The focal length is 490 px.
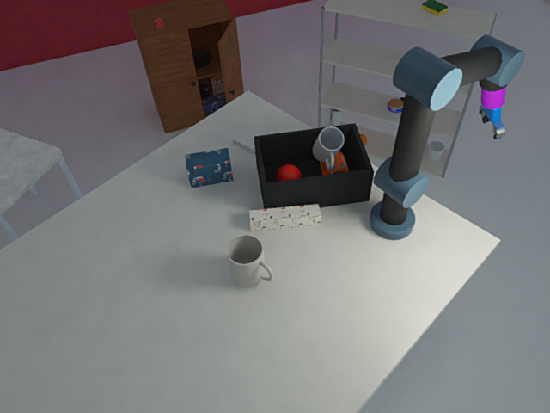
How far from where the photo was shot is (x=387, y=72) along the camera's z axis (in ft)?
7.743

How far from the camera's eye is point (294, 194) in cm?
133.1

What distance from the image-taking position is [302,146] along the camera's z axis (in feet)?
4.794

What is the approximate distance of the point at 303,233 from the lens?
4.389 feet

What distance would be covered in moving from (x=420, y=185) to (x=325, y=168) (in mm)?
311

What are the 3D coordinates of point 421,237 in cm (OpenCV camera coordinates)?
(39.2, 8.2, 131.5)

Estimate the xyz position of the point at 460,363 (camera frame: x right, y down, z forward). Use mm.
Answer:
(756, 640, 2007)

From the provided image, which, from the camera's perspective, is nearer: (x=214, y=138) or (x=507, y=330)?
(x=214, y=138)

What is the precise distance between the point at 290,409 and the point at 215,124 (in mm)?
955

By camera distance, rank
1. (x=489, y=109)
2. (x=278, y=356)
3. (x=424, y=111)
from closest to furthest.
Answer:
1. (x=424, y=111)
2. (x=278, y=356)
3. (x=489, y=109)

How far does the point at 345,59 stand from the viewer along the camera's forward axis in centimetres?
244.2

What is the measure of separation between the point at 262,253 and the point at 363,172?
1.180 feet

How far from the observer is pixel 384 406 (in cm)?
191.1

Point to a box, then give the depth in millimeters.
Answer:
[209, 168], 1413 millimeters

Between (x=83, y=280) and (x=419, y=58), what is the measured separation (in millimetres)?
965

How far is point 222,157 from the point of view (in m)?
1.428

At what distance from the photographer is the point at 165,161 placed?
5.049 ft

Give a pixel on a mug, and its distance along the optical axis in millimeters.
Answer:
[330,142], 1413 millimeters

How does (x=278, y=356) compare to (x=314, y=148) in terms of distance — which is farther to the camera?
(x=314, y=148)
